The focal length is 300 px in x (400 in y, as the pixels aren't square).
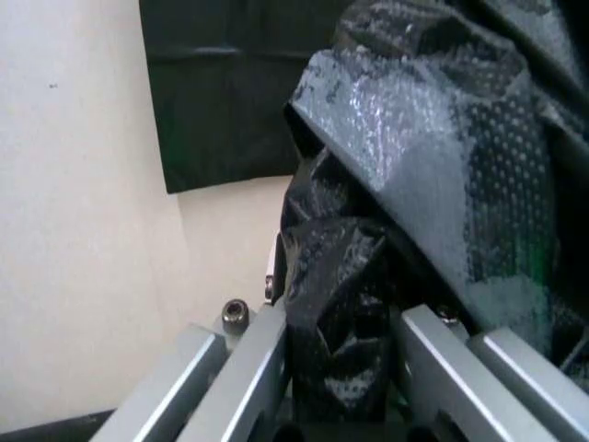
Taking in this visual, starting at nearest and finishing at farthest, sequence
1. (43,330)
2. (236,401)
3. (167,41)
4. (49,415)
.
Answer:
(236,401), (167,41), (43,330), (49,415)

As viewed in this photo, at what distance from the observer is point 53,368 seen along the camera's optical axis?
19.02 inches

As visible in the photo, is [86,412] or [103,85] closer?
[103,85]

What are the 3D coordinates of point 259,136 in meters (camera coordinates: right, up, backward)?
(-0.041, 0.078, -0.365)

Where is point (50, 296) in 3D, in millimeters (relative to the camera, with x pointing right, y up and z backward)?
(-351, -81, -424)

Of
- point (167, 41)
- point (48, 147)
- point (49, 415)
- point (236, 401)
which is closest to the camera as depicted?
point (236, 401)

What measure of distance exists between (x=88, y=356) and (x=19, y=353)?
91 millimetres

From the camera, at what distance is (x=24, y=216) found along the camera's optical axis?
14.49 inches

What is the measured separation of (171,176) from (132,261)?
0.15 meters

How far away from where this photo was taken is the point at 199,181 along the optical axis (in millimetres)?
366

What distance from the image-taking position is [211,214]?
0.42 metres

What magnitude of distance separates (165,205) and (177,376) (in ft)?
1.21

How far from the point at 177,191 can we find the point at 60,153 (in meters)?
0.14

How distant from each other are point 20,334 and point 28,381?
0.09 m

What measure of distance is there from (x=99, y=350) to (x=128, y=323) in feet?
0.22

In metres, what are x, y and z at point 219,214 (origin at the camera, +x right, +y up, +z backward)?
(-0.107, 0.008, -0.428)

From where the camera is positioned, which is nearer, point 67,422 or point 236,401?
point 236,401

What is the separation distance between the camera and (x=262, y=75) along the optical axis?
0.33 meters

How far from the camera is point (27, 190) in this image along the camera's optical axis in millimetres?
355

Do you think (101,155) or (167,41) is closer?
(167,41)

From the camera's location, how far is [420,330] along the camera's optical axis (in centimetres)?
7.8

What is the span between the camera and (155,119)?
1.048 ft

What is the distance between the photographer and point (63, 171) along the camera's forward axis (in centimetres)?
35.5
